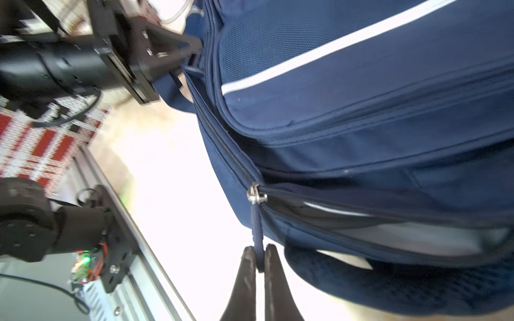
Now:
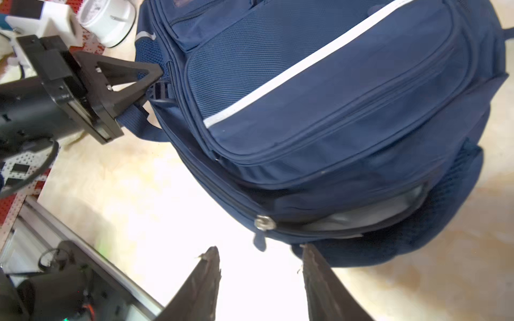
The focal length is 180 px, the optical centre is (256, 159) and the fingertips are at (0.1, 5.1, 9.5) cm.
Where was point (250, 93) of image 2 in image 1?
[277, 65]
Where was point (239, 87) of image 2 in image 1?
[268, 58]
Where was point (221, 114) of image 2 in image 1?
[240, 83]
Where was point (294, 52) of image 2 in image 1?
[340, 26]
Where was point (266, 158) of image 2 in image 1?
[279, 141]
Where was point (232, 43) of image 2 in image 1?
[272, 15]
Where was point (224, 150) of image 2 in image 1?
[233, 120]
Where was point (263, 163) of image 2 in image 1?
[274, 146]
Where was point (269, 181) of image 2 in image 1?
[276, 166]
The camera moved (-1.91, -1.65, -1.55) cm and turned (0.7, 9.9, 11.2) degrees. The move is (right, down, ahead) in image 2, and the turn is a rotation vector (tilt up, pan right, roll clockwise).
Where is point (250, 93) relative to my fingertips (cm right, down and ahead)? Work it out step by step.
Same point in image 1: (277, 65)
Lens distortion: small
Without the rotation = (277, 65) rotated by (-0.7, -9.9, -11.2) degrees = (228, 68)
Disparity in y = 68 - 93 = -25 px
Pixels from centre = 68 - 159 = -91 px
Depth = (focal length × move down - pixels from centre × move ahead) / disparity = (180 × (-1.65) - (-91) × (-1.55)) / (-25) = (-297 - 141.05) / (-25) = -438.05 / (-25) = 17.5 cm
Right of the camera ≈ -0.6 cm
Down from the camera ≈ -6.0 cm
Offset = (right, down, depth) - fingertips = (-0.6, -6.0, 17.5) - (0.1, 5.1, 9.5) = (-0.7, -11.1, 8.0) cm
Between the fingers? no
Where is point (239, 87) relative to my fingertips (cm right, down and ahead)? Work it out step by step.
Same point in image 1: (268, 58)
Lens distortion: small
Without the rotation = (268, 58) rotated by (-0.7, -9.9, -11.2) degrees = (217, 62)
Disparity in y = 62 - 87 = -25 px
Pixels from centre = 62 - 159 = -97 px
Depth = (focal length × move down - pixels from centre × move ahead) / disparity = (180 × (-1.65) - (-97) × (-1.55)) / (-25) = (-297 - 150.35) / (-25) = -447.35 / (-25) = 17.9 cm
Right of the camera ≈ -1.7 cm
Down from the camera ≈ -6.7 cm
Offset = (right, down, depth) - fingertips = (-1.7, -6.7, 17.9) - (0.1, 5.1, 9.5) = (-1.8, -11.8, 8.4) cm
Between the fingers? no
